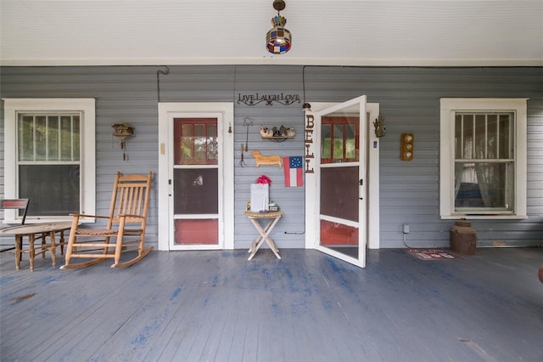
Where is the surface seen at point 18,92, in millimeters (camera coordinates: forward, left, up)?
(3238, 3756, 1315)

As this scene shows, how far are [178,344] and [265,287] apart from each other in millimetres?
914

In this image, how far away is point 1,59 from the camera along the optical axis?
320cm

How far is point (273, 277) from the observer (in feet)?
7.85

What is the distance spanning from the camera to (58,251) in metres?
3.09

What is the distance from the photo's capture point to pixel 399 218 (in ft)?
11.0

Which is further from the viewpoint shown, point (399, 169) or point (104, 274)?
point (399, 169)

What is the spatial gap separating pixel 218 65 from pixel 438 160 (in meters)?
3.63

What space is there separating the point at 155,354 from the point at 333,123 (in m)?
3.09

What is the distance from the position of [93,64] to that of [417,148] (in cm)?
502

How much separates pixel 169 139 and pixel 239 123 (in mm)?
1070

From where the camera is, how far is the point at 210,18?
97.8 inches

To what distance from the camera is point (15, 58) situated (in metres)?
3.19

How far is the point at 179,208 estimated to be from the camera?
327 centimetres

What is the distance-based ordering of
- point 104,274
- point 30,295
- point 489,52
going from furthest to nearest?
point 489,52
point 104,274
point 30,295

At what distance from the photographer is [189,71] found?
3.28 m

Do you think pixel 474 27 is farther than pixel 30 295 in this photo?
Yes

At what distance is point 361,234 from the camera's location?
267 centimetres

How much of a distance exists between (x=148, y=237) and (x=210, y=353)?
239cm

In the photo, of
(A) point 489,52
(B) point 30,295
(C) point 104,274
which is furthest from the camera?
(A) point 489,52

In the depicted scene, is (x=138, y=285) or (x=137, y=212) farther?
(x=137, y=212)

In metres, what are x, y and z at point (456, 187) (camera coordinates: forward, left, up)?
(3.40, -2.88, -0.10)

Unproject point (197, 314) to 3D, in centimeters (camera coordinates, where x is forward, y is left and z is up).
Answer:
(175, 60, -107)
